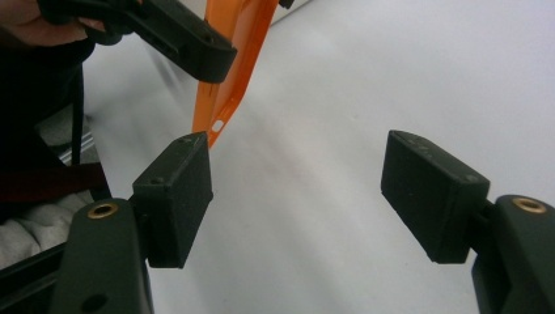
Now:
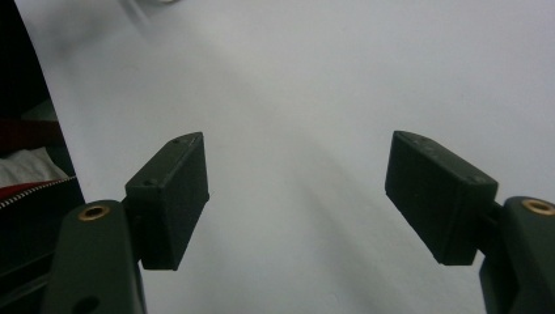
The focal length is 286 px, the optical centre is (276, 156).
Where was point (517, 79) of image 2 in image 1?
[499, 189]
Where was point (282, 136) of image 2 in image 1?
[296, 223]
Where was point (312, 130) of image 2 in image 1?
[322, 219]
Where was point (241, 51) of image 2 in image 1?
[263, 130]
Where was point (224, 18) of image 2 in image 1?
[249, 92]
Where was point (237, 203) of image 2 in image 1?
[258, 282]
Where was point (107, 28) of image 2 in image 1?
[144, 88]
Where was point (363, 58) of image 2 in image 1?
[369, 151]
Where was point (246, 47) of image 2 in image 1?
[268, 126]
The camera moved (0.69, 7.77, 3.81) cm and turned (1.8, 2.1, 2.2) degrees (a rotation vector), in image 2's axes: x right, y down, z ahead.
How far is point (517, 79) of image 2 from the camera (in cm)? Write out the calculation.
Match in image 1: (499, 189)
Lens distortion: small
With the camera's turn undone = (499, 189) rotated by (-1.8, -2.1, -2.2) degrees = (485, 189)
Disparity in y = 189 - 79 = 110 px
Pixels from centre = 189 - 156 = 33 px
Depth = (focal length × move down - pixels from centre × move ahead) / disparity = (286 × 7.77 - 33 × 3.81) / 110 = (2222.22 - 125.73) / 110 = 2096.49 / 110 = 19.1 cm
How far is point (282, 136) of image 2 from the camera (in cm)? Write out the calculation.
Match in image 1: (296, 223)
Lens distortion: small
With the camera's turn undone = (296, 223) rotated by (-1.8, -2.1, -2.2) degrees = (288, 232)
Disparity in y = 232 - 136 = 96 px
Pixels from centre = 232 - 156 = 76 px
Depth = (focal length × move down - pixels from centre × move ahead) / disparity = (286 × 7.77 - 76 × 3.81) / 96 = (2222.22 - 289.56) / 96 = 1932.66 / 96 = 20.1 cm
